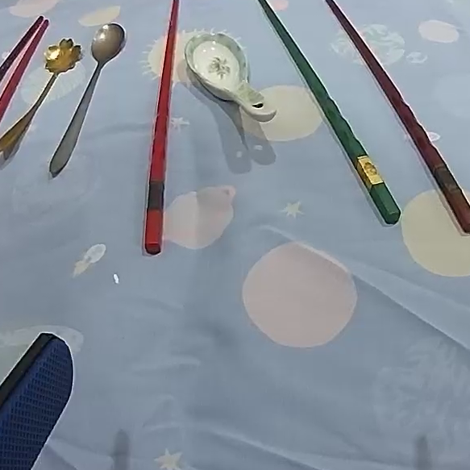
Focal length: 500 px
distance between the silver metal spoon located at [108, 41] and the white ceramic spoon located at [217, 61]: 8 cm
